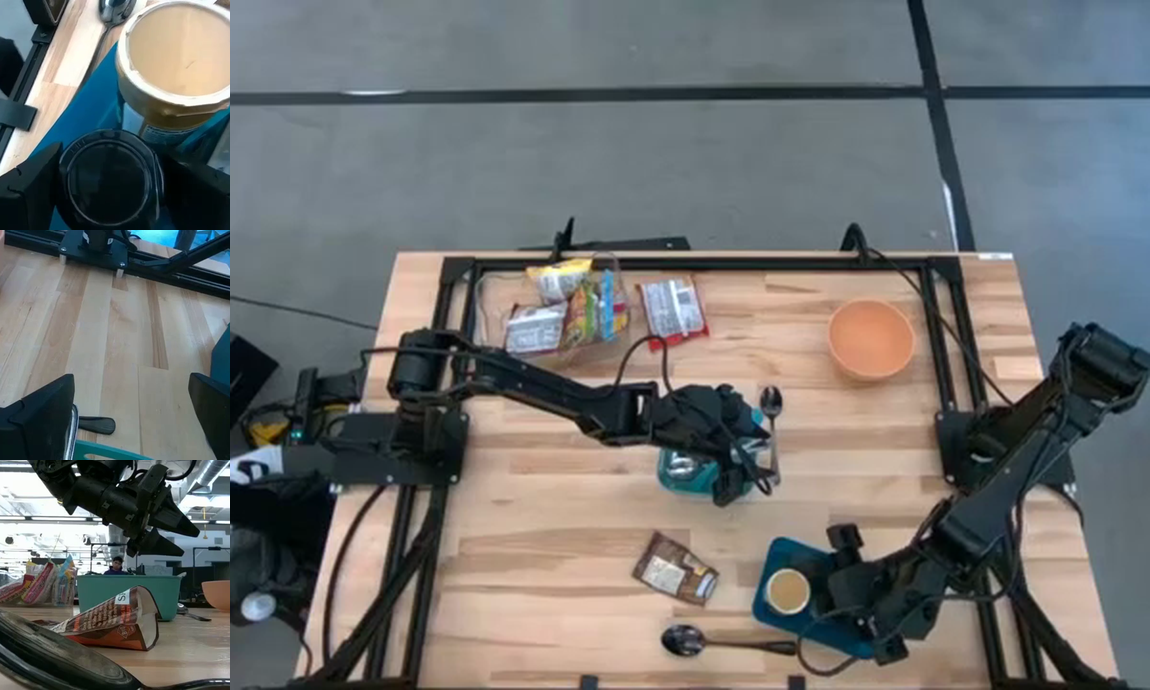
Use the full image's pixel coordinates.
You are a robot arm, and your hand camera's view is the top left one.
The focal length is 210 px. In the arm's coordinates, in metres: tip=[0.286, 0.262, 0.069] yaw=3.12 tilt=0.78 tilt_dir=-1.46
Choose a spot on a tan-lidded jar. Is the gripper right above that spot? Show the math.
Tan-lidded jar: at (185, 54)
Where the gripper would land: (109, 151)
Offset right in the image ≈ 0.035 m
Offset up in the image ≈ 0.034 m
Image right, in the arm's axes = (cos(yaw), sin(yaw)) = (cos(3.12), sin(3.12)) = (-1.000, 0.022)
Image up, in the arm's axes = (-sin(yaw), cos(yaw)) = (-0.022, -1.000)
Move = offset right × image right + offset up × image up = 0.035 × (-1.000, 0.022) + 0.034 × (-0.022, -1.000) = (-0.036, -0.033) m
Target = tip + move = (0.286, 0.262) + (-0.036, -0.033) = (0.250, 0.229) m
Distance to move = √((-0.036)² + (-0.033)²) = 0.049 m
Lined up (within 0.02 m)? 0.049 ≥ 0.02, so no
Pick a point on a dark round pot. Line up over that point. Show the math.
Dark round pot: at (108, 182)
Where the gripper would land: (109, 151)
Offset right in the image ≈ 0.000 m
Offset up in the image ≈ -0.018 m
Image right, in the arm's axes = (cos(yaw), sin(yaw)) = (cos(3.12), sin(3.12)) = (-1.000, 0.022)
Image up, in the arm's axes = (-sin(yaw), cos(yaw)) = (-0.022, -1.000)
Move = offset right × image right + offset up × image up = 0.000 × (-1.000, 0.022) + (-0.018) × (-0.022, -1.000) = (0.000, 0.018) m
Target = tip + move = (0.286, 0.262) + (0.000, 0.018) = (0.286, 0.280) m
Distance to move = √(0.000² + 0.018²) = 0.018 m
Lined up to begin with (within 0.02 m)? 0.018 < 0.02, so yes
